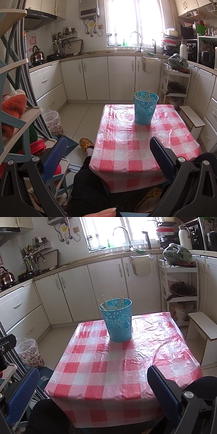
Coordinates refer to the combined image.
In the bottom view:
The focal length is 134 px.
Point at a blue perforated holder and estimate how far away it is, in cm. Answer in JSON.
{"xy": [117, 321], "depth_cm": 50.6}
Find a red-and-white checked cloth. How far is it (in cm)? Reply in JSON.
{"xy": [115, 370], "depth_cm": 43.8}
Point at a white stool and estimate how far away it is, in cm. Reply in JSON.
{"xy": [206, 335], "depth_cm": 65.1}
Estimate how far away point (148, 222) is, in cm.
129.2
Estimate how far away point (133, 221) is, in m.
1.347
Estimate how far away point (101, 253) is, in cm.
167.7
